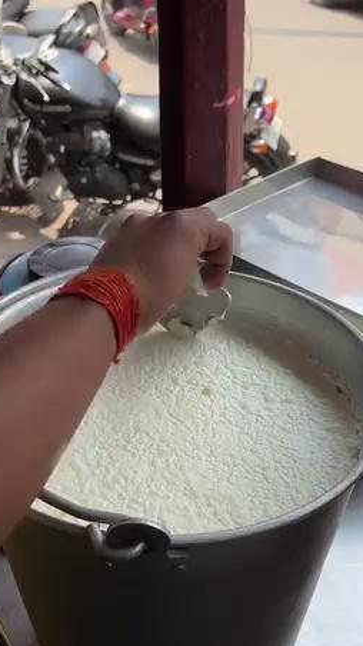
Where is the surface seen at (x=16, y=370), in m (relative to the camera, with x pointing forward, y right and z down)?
(0.45, -0.10, 0.03)

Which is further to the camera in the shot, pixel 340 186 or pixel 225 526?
pixel 340 186

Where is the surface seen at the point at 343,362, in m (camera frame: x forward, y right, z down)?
(0.79, 0.17, 0.04)

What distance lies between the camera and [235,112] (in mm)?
1352

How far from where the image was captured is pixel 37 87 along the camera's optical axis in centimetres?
324

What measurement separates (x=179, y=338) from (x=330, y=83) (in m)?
4.80

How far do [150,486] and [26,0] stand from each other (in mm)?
5342

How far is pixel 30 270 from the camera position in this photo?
1320 mm

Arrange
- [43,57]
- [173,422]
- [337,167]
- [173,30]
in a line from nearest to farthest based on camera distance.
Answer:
1. [173,422]
2. [173,30]
3. [337,167]
4. [43,57]

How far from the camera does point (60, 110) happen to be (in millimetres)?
3253

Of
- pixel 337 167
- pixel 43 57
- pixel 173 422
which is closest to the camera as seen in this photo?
pixel 173 422

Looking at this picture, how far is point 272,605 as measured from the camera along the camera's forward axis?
643 mm

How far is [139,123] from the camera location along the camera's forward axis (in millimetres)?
3210

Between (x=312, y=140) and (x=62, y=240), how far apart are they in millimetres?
3244

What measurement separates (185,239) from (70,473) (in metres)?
0.23

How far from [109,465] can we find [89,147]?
9.05 ft

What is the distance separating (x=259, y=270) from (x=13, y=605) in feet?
2.06

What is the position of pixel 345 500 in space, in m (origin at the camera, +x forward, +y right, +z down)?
(0.64, 0.14, 0.15)

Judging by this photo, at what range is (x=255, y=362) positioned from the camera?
2.73 feet

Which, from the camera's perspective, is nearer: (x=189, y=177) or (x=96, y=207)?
(x=189, y=177)

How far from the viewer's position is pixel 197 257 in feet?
2.07

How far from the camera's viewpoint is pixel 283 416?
2.47ft

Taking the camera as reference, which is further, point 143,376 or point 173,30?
point 173,30
